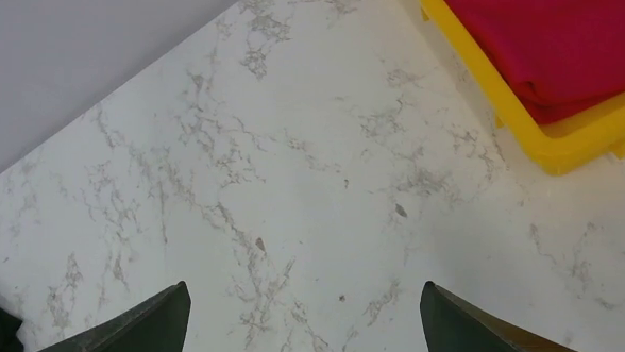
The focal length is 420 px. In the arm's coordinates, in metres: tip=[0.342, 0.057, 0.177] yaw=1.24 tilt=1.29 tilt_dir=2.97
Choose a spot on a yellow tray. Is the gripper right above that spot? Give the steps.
Yellow tray: pixel (561, 146)
Going straight down, the gripper lands at: (420, 345)
Gap right in the picture: about 0.101 m
Gap up in the picture: about 0.090 m
Picture right, in the arm's axes = (cos(yaw), sin(yaw)) = (cos(1.24), sin(1.24)) = (0.325, 0.946)
Picture up, in the arm's axes = (-sin(yaw), cos(yaw)) = (-0.946, 0.325)
Move = gap right * picture right + gap up * picture up = 0.101 * (0.325, 0.946) + 0.090 * (-0.946, 0.325) = (-0.052, 0.125) m
Target = tip + move = (0.342, 0.057) + (-0.052, 0.125) = (0.290, 0.182) m
Length of the move = sqrt((-0.052)^2 + 0.125^2) = 0.135 m
Lined up (within 0.02 m)? 0.135 >= 0.02, so no
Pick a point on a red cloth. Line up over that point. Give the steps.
Red cloth: pixel (567, 42)
Going straight down, the gripper lands at: (420, 345)
Gap right in the picture: about 0.125 m
Gap up in the picture: about 0.189 m
Picture right, in the arm's axes = (cos(yaw), sin(yaw)) = (cos(1.24), sin(1.24)) = (0.325, 0.946)
Picture up, in the arm's axes = (-sin(yaw), cos(yaw)) = (-0.946, 0.325)
Move = gap right * picture right + gap up * picture up = 0.125 * (0.325, 0.946) + 0.189 * (-0.946, 0.325) = (-0.138, 0.180) m
Target = tip + move = (0.342, 0.057) + (-0.138, 0.180) = (0.204, 0.237) m
Length of the move = sqrt((-0.138)^2 + 0.180^2) = 0.227 m
Lined up already (within 0.02 m)? 0.227 >= 0.02, so no
